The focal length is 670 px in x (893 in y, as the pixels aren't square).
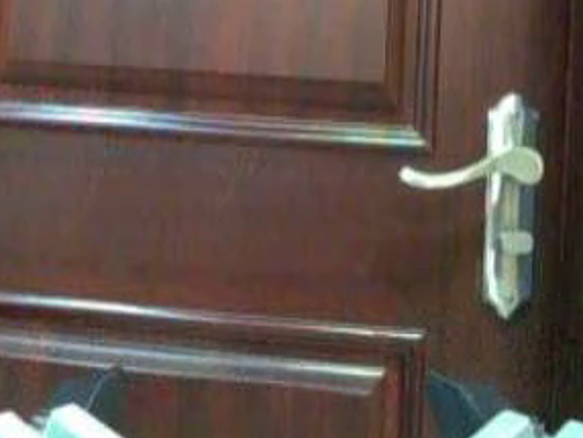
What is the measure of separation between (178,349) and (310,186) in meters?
0.168

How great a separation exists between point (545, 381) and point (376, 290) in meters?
0.159

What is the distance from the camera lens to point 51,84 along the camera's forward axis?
2.006 ft

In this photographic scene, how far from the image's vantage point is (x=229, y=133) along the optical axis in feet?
2.008

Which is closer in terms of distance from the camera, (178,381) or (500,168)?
(500,168)

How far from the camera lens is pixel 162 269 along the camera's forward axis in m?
0.619

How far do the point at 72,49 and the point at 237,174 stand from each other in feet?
0.590

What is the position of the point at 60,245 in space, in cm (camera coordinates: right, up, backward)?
(-21.9, -1.8, -61.7)

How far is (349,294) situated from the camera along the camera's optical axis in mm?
618

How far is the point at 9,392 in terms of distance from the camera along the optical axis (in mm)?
624

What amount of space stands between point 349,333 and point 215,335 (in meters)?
0.124

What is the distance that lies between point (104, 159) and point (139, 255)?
0.075 m

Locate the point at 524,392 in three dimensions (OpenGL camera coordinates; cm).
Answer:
(20.8, -11.5, -61.9)

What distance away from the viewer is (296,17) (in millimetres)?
608

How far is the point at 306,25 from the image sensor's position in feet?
1.996

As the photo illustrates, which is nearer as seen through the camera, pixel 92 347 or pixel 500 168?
pixel 500 168

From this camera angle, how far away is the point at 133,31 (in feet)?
2.001

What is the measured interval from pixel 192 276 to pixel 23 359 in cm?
17.4

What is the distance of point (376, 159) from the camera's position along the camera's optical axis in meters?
0.612

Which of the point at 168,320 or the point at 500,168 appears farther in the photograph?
the point at 168,320

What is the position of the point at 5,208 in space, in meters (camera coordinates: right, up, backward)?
(-0.273, 0.007, -0.615)
